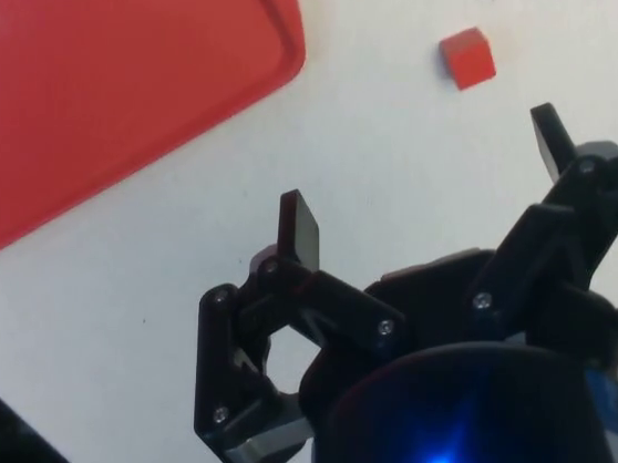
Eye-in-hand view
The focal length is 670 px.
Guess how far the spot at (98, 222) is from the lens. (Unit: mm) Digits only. 569
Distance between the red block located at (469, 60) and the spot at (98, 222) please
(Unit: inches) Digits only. 12.7
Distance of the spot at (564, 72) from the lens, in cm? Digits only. 51.6
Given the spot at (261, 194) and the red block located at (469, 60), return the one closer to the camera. red block located at (469, 60)
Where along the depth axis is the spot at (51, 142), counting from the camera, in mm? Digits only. 523
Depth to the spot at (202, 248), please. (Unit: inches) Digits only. 23.2
